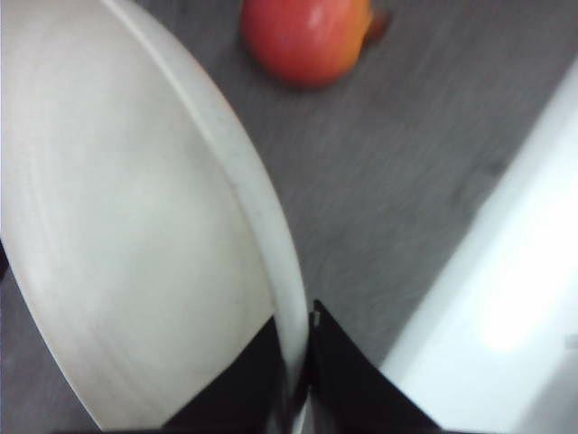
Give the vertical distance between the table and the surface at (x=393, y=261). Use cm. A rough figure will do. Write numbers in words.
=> Zero centimetres.
